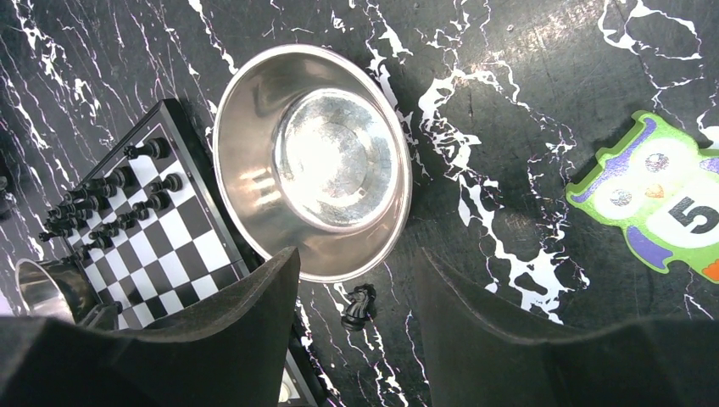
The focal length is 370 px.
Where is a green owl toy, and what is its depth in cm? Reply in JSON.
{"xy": [648, 192], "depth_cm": 15.5}
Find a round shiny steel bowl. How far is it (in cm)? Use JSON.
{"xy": [313, 170], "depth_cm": 25.4}
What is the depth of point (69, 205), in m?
0.370
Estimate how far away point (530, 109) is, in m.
0.184
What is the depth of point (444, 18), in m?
0.190
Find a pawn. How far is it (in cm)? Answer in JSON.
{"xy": [170, 184], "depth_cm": 29.6}
